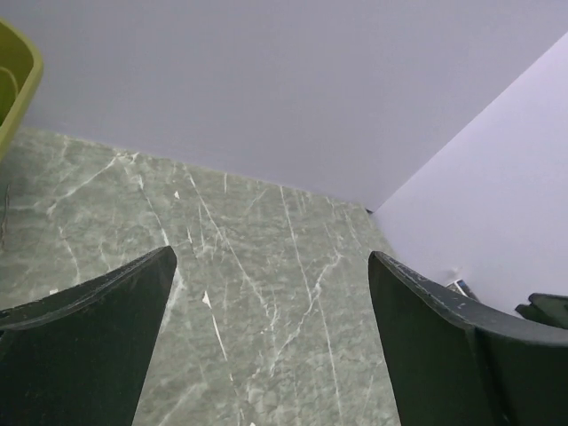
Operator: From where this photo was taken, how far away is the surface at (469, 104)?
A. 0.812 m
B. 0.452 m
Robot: A
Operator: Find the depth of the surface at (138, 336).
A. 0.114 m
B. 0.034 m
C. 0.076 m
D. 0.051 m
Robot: A
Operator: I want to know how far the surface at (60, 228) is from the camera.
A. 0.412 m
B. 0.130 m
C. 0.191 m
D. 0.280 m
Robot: A
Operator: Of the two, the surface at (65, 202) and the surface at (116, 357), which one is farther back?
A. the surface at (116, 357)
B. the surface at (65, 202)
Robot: B
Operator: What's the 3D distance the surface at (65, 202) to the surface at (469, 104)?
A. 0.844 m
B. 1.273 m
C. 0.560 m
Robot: A
